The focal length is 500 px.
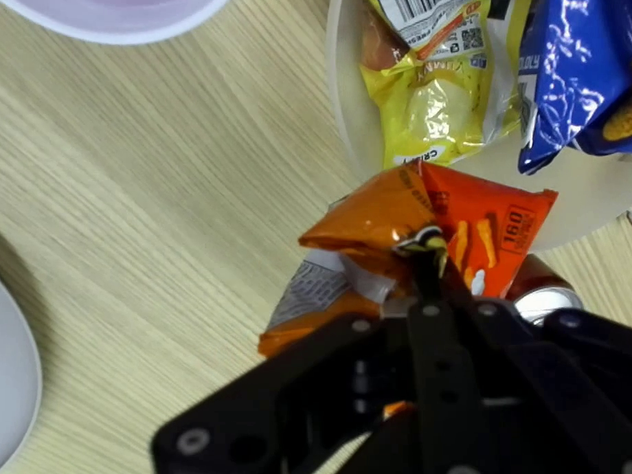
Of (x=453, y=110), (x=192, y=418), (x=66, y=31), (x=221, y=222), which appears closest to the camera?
(x=192, y=418)

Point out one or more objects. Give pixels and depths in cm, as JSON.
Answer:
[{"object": "blue bag", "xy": [624, 75], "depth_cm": 20.4}, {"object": "yellow packet", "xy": [438, 113], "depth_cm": 25.0}]

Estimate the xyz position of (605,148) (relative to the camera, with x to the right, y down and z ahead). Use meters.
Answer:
(0.131, -0.040, 0.224)

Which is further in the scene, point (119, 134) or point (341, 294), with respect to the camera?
point (119, 134)

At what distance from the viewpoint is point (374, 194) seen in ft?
0.537

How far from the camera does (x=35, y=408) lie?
339mm

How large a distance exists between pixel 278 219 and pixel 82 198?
11.1cm

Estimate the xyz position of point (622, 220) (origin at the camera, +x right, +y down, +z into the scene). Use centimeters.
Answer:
(23.0, -1.3, 36.9)

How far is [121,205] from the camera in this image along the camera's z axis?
0.970 feet

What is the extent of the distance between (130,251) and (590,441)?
0.923 feet

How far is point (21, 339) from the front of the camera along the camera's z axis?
31.5 cm

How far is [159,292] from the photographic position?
32.5cm

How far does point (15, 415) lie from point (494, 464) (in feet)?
1.181

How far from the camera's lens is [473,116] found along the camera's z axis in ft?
0.836

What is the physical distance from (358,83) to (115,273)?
185 mm

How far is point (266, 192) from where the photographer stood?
0.307 meters

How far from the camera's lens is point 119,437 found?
0.376 meters

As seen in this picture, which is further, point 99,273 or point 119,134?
point 99,273
